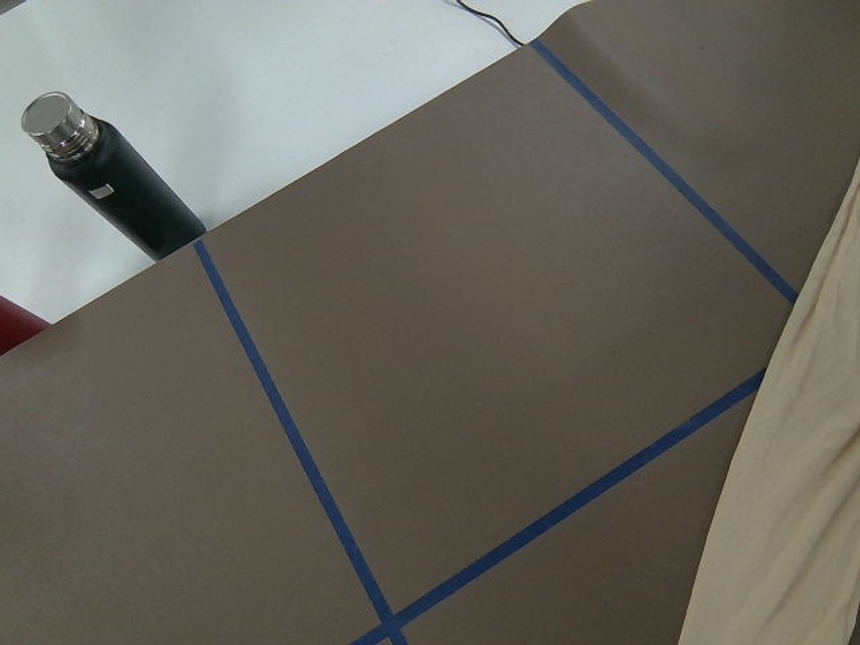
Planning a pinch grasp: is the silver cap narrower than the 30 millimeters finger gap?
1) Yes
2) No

2)

